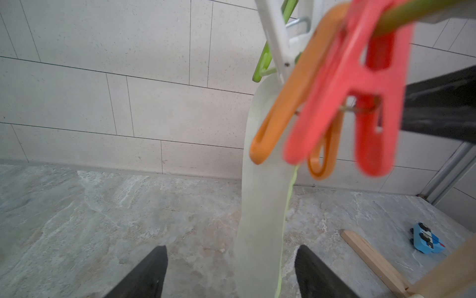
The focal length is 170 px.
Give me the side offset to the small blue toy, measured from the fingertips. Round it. 37 cm right.
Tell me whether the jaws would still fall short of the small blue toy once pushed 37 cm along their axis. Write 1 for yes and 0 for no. 0
